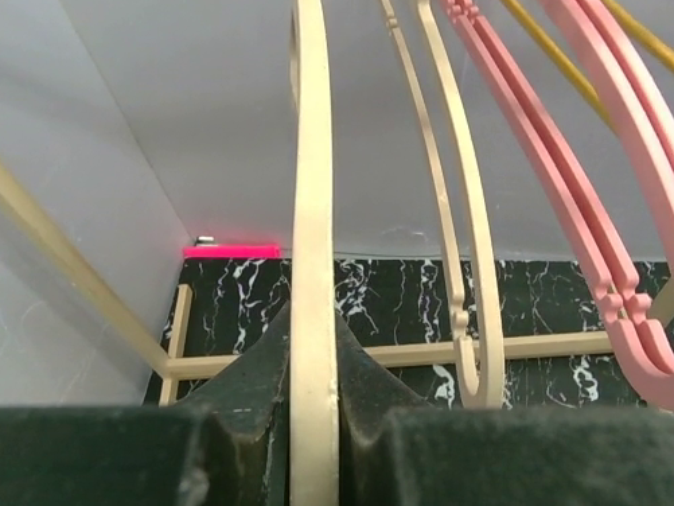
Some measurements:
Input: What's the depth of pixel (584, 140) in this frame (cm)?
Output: 60.5
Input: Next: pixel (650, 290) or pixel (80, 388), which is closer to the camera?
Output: pixel (80, 388)
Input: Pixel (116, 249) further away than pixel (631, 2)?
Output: Yes.
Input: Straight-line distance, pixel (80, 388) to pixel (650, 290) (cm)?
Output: 72.8
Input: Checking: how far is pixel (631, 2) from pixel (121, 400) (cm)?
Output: 70.7
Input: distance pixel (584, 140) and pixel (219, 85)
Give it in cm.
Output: 42.0
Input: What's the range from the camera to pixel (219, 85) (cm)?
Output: 59.2
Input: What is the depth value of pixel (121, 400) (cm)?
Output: 66.6
